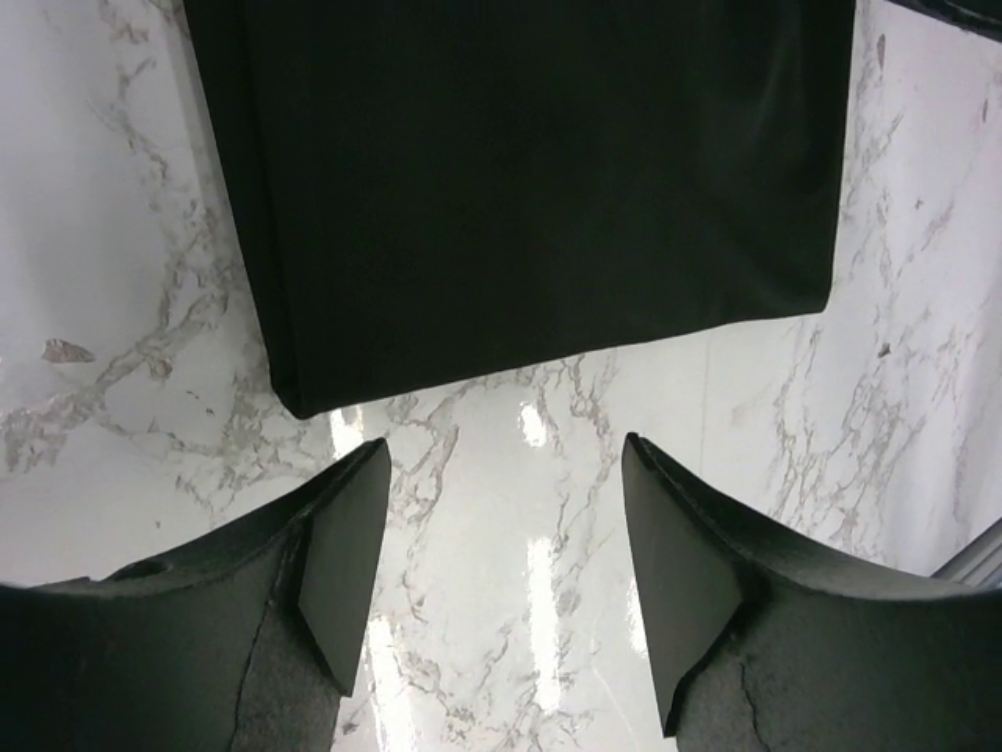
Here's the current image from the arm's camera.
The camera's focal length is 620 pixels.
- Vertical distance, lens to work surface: 0.163 metres
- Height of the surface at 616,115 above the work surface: 0.016 metres
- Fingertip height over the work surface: 0.049 metres
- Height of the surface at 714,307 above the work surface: 0.018 metres
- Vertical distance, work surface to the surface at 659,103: 0.016 metres
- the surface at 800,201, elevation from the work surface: 0.016 metres
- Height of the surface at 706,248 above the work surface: 0.018 metres
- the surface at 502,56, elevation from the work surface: 0.016 metres
